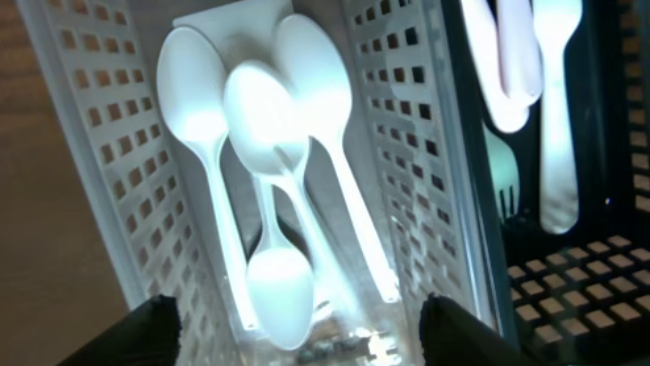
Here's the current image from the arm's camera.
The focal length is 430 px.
[request] how much further does the gripper need to advance to be level with the black basket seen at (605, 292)
(Unit: inches)
[reply] Close to 3.2 inches.
[request] left or right to line up w/ the black basket?
[reply] The answer is right.
